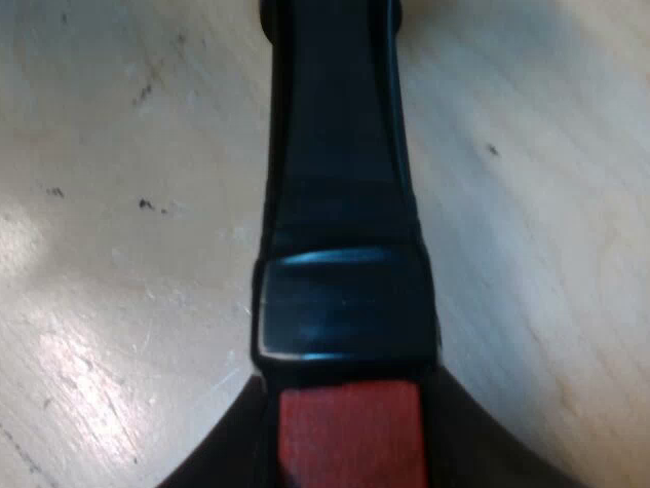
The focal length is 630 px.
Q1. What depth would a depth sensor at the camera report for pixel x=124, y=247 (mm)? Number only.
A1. 184

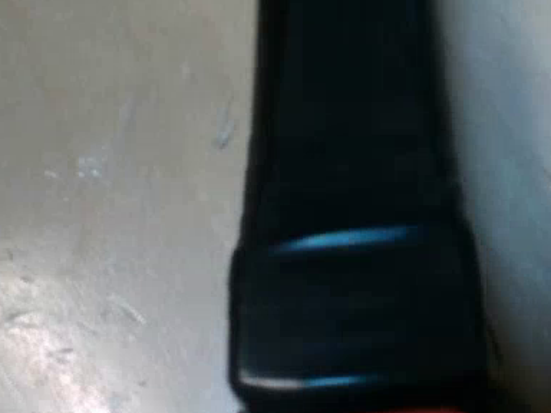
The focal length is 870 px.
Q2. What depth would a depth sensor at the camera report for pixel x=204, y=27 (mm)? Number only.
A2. 134

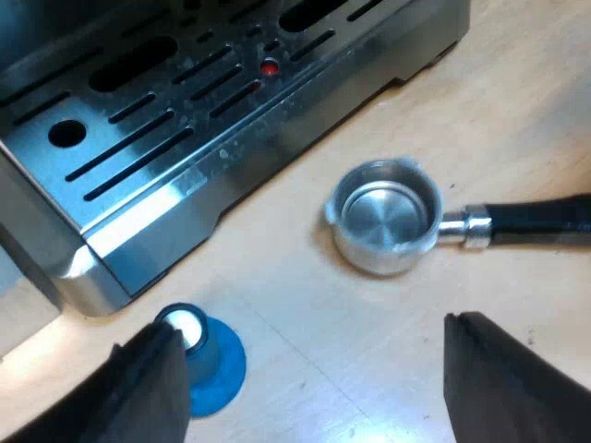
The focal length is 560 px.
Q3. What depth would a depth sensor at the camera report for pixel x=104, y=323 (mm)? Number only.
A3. 303

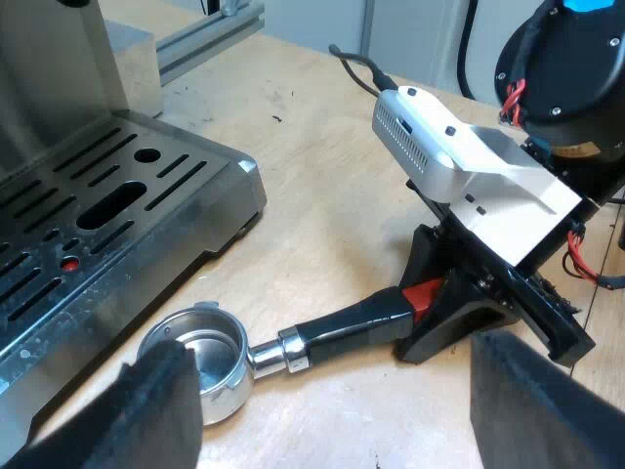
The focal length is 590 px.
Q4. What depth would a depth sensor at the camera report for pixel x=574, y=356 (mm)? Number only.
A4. 294

